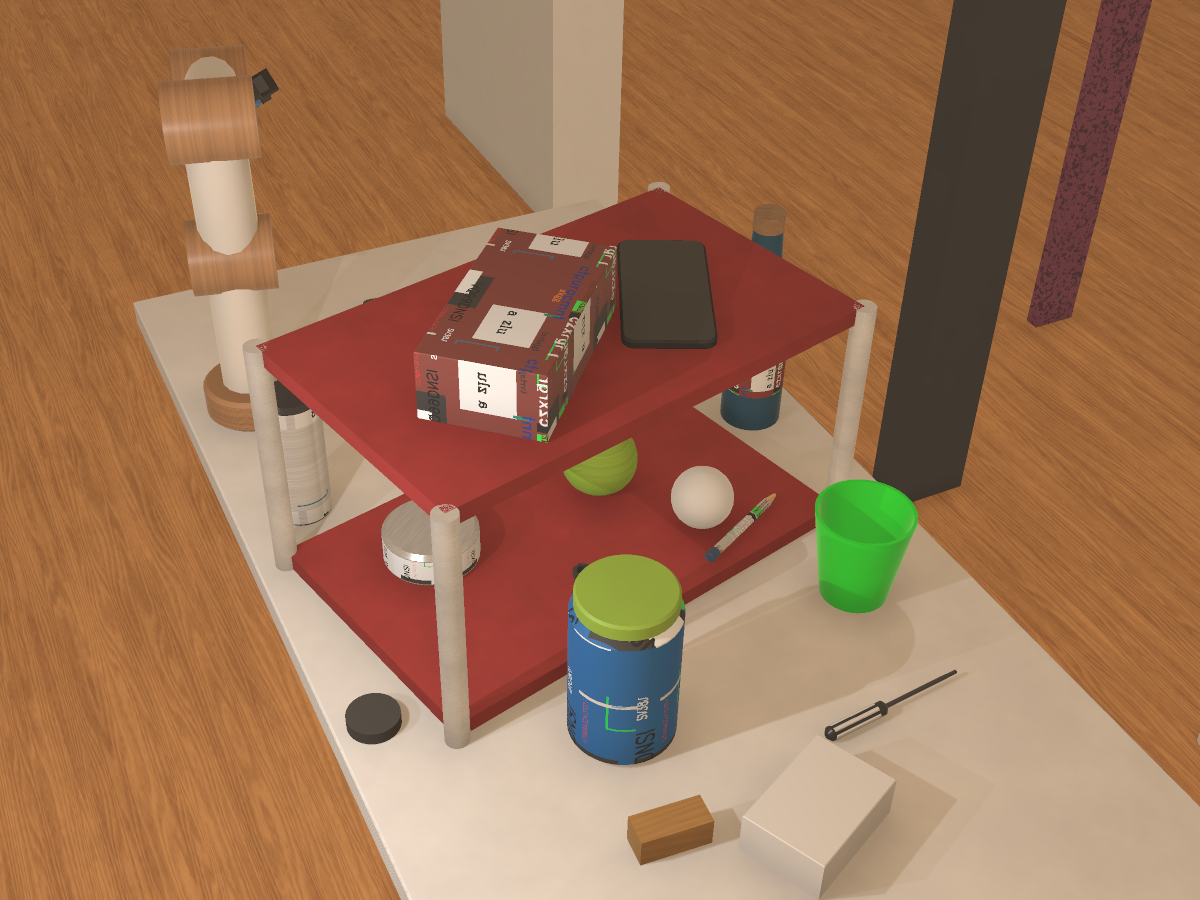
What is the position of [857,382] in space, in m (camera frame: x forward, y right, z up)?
(1.295, 0.221, 0.058)

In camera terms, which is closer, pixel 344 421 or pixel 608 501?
pixel 344 421

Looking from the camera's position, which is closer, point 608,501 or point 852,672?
point 852,672

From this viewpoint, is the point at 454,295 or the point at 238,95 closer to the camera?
the point at 454,295

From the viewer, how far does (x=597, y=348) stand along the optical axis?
120.2 centimetres

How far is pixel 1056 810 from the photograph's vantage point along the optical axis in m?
1.142

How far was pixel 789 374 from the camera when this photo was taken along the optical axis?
122.71 inches

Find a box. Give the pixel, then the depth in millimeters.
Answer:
(516, 334), 1108 millimeters

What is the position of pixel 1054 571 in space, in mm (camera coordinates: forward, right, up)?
(2660, 803, -215)

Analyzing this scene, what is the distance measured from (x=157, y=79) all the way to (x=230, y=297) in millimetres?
3021

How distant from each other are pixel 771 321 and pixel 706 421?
26.7cm

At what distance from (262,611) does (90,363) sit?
33.85 inches

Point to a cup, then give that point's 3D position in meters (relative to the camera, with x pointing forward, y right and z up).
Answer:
(863, 520), at (1.324, 0.232, -0.062)

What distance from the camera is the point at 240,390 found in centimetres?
147.7

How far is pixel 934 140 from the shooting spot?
7.869 feet

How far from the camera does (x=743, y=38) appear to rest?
4.467 m

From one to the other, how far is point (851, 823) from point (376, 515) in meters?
0.524

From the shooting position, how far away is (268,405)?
1221 millimetres

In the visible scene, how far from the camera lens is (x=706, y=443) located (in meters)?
1.463
